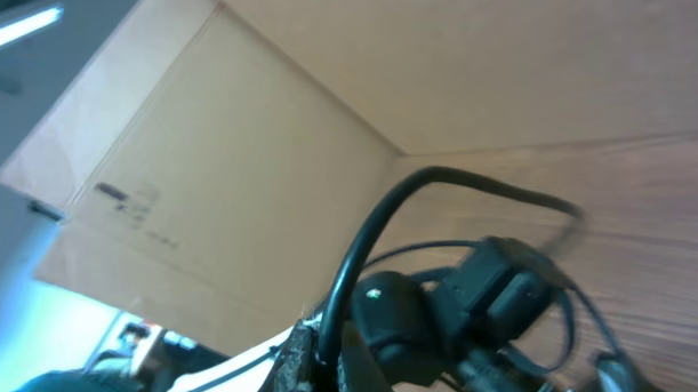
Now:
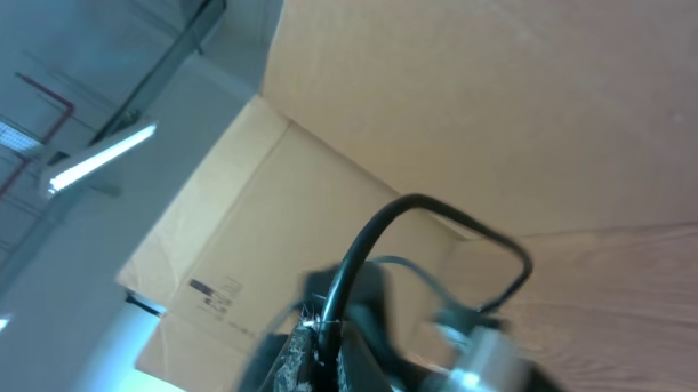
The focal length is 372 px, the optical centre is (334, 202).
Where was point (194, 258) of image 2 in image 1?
[101, 159]
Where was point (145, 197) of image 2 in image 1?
[55, 97]
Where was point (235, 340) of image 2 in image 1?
[155, 250]
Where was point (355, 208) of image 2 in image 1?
[293, 114]
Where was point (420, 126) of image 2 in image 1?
[371, 10]
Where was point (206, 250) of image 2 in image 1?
[116, 150]
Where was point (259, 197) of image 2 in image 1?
[181, 92]
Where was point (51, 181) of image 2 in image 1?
out of view
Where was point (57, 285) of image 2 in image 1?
out of view
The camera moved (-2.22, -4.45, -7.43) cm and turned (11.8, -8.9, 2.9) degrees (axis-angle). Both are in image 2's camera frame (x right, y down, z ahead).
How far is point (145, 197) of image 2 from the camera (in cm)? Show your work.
Match in image 1: (55, 97)
Lens distortion: small
With the camera's turn undone = (55, 97) rotated by (-11.8, 8.9, -2.9) degrees = (141, 193)
Disparity in x = 141 - 145 = -4 px, too small to triangulate
Estimated depth ≈ 378.7 cm
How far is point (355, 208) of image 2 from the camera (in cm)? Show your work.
Match in image 1: (293, 114)
Lens distortion: small
With the camera's turn undone = (293, 114) rotated by (-11.8, 8.9, -2.9) degrees = (349, 193)
Disparity in y = 193 - 208 = -15 px
Pixels from centre = 193 - 202 = -9 px
Depth = (focal length * move down - pixels from centre * move ahead) / disparity = (372 * (-4.45) - (-9) * (-7.43)) / (-15) = (-1655.4 - 66.87) / (-15) = -1722.27 / (-15) = 114.8 cm
